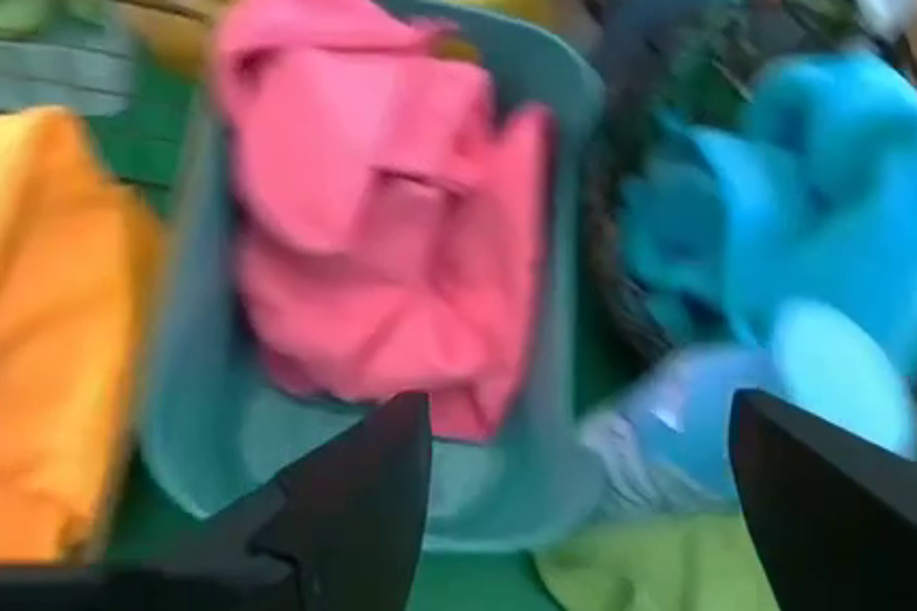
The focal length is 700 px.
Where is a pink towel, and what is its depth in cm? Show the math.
Pixel: (392, 195)
Opposite edges: (363, 401), (388, 13)
Size in pixels = sqrt((388 - 363)**2 + (401 - 13)**2) = 389 px
Actual size ~ 19.7 cm
Distance = focal length * actual size / size in pixels = 700 * 19.7 / 389 = 35.4 cm
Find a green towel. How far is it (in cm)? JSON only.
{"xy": [661, 584], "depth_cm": 40.8}
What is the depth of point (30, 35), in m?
0.421
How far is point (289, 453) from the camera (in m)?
0.378
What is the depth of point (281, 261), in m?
0.346
